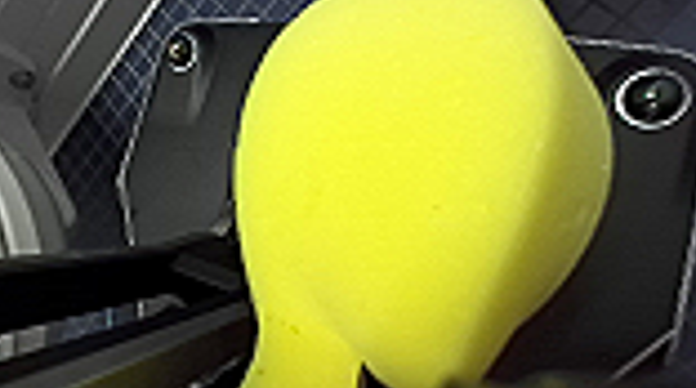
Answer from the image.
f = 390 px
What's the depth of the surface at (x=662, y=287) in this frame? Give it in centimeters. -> 34.5
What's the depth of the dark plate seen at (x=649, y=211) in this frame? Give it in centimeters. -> 35.3
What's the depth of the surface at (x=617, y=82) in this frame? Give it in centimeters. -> 37.1
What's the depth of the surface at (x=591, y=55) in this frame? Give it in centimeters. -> 38.3
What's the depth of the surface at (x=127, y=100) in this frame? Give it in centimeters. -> 93.6
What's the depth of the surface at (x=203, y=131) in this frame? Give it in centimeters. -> 51.5
